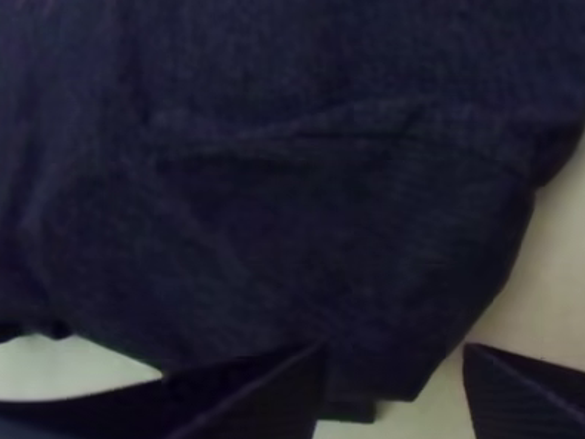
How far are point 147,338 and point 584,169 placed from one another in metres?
0.14

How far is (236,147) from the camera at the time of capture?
0.16 metres

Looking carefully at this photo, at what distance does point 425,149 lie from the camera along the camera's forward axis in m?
0.13

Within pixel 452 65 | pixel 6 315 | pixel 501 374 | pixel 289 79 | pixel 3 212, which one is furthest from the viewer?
pixel 3 212

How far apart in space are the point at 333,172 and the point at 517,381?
8.7 centimetres

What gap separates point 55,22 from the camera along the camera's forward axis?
0.731 ft

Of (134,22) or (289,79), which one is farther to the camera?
(134,22)

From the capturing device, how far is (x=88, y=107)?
200mm

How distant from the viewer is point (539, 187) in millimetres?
129

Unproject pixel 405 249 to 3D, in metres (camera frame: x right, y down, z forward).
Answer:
(0.029, 0.008, 0.129)

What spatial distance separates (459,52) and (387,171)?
45 mm

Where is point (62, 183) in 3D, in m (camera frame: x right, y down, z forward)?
(-0.095, -0.014, 0.193)

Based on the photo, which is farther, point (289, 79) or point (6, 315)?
point (6, 315)

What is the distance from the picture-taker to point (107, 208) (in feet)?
0.59

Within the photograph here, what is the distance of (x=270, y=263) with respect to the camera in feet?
0.47

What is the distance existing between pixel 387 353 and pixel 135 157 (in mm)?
112

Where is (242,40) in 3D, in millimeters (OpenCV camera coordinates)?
(-20, -63, 174)

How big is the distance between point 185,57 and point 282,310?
103mm

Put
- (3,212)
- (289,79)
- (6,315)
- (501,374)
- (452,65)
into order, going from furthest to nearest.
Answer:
(3,212)
(6,315)
(289,79)
(452,65)
(501,374)

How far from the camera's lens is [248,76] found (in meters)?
0.17

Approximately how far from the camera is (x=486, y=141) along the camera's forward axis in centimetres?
12.3

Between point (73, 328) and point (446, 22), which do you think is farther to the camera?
point (73, 328)

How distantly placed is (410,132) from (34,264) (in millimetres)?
158
